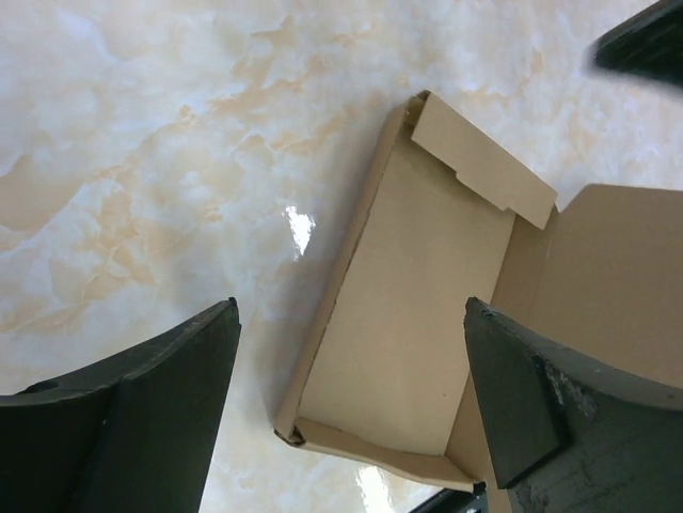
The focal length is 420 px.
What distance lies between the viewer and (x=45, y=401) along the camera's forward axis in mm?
60

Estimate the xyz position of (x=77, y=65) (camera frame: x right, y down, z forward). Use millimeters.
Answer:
(-120, -85, 184)

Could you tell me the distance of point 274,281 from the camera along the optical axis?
228 mm

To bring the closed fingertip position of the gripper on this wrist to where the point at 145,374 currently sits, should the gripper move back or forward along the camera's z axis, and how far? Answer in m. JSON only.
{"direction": "back", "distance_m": 0.065}

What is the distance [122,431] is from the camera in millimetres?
76

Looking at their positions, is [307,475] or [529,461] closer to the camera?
[529,461]

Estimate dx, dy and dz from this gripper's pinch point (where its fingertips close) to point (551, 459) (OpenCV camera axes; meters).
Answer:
(0.041, 0.022, -0.065)

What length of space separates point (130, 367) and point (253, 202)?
14.5cm

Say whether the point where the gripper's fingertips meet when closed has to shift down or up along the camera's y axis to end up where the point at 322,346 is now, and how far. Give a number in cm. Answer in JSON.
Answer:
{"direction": "down", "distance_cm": 3.3}

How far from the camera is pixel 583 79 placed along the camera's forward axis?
0.355m

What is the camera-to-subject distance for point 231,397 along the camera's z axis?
0.218 m

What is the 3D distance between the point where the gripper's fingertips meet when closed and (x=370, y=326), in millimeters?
112

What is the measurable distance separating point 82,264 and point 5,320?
0.118 feet

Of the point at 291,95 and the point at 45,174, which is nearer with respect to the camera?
the point at 45,174

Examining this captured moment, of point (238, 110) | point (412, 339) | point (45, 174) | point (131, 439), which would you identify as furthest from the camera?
point (412, 339)

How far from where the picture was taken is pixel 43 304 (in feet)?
0.587

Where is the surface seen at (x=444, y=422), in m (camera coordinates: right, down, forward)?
(0.067, 0.114, 0.286)

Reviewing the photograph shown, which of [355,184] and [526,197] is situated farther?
[526,197]

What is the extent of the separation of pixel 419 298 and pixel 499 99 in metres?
0.162

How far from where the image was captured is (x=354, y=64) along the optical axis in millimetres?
250

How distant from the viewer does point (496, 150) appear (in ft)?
0.849

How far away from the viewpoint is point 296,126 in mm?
233

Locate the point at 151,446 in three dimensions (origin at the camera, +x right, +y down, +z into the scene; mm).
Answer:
(-41, 39, 86)

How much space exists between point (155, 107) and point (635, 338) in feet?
0.945

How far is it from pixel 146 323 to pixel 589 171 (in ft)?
1.194

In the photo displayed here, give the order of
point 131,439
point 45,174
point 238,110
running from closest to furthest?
1. point 131,439
2. point 45,174
3. point 238,110

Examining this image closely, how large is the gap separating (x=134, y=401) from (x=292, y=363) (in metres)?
0.157
